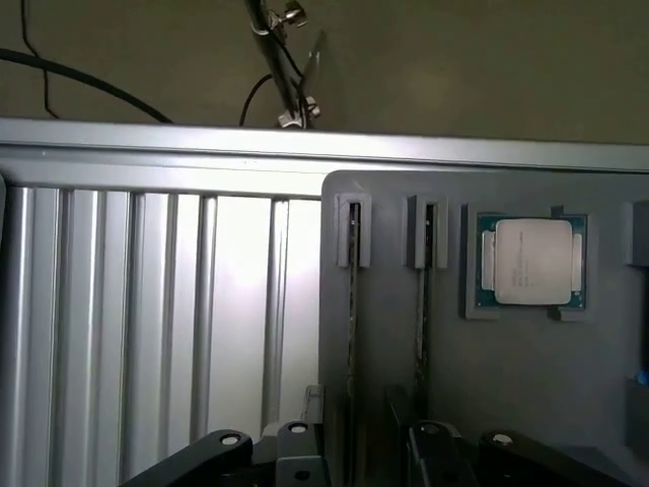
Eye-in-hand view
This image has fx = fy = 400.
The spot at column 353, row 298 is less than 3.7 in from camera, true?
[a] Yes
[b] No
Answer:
b
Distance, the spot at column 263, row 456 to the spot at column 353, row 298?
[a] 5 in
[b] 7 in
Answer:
a
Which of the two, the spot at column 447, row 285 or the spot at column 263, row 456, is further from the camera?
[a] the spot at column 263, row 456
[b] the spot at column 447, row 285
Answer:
b
